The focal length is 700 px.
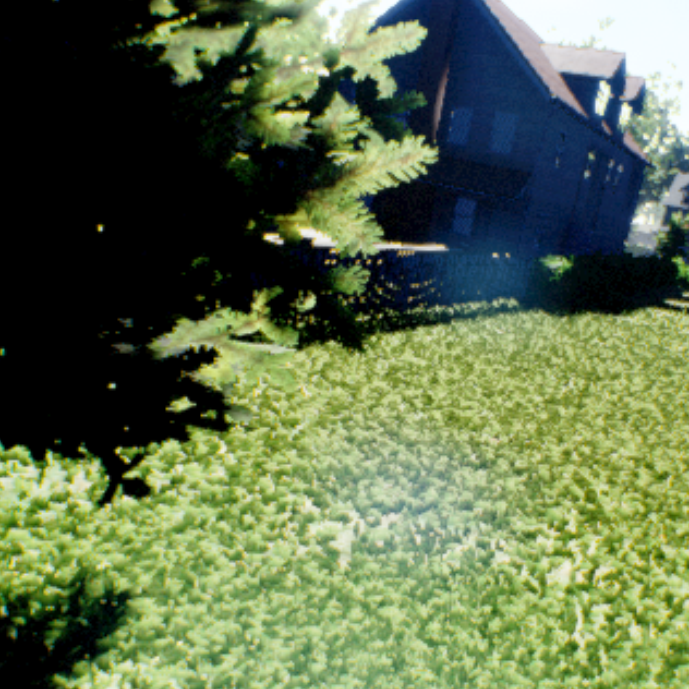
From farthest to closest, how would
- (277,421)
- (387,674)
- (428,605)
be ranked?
(277,421), (428,605), (387,674)

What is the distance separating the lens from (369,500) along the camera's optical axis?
598 centimetres

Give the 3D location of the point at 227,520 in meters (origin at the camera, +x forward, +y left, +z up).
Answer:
(5.38, 0.84, -1.33)

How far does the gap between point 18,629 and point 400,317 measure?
11.0m

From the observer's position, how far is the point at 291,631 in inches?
165

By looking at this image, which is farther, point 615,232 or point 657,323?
point 615,232

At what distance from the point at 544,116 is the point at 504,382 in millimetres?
19782

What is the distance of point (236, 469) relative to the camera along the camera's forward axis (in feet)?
20.2

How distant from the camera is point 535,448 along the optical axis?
7999mm

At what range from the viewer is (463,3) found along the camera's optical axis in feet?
93.4

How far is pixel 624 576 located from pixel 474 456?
2.49 metres

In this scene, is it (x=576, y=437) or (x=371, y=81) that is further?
(x=576, y=437)

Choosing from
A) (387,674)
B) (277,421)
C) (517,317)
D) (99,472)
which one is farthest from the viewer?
(517,317)

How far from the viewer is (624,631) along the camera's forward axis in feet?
14.7

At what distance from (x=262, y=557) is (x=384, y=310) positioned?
381 inches

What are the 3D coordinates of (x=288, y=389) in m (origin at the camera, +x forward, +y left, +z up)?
(3.73, 0.27, -0.24)

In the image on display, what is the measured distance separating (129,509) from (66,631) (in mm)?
1387

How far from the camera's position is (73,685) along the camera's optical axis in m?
3.65

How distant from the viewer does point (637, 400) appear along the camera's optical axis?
10.6m

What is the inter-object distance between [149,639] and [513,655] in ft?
6.94

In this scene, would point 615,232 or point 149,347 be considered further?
point 615,232

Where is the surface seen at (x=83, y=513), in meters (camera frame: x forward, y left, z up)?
(5.24, 1.80, -1.21)

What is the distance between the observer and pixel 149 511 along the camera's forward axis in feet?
17.4
